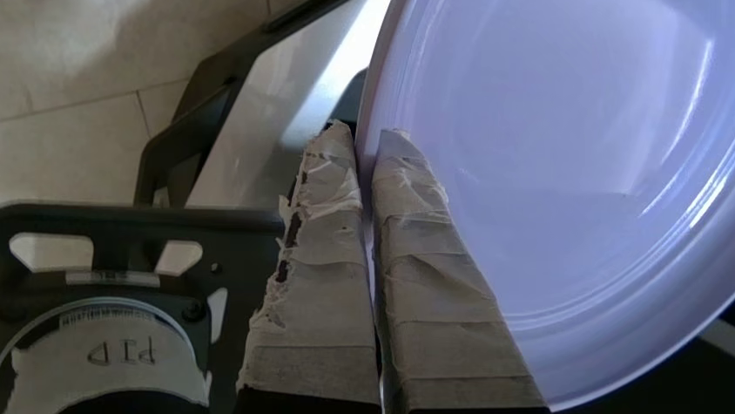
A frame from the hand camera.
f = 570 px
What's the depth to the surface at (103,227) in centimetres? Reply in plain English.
The surface at (103,227) appears at a camera distance of 23.6 centimeters.
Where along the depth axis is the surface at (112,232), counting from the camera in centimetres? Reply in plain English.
By my estimate, the surface at (112,232) is 23.6 centimeters from the camera.
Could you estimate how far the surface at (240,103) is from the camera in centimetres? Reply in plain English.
Measured from the camera, the surface at (240,103) is 50.2 centimeters away.
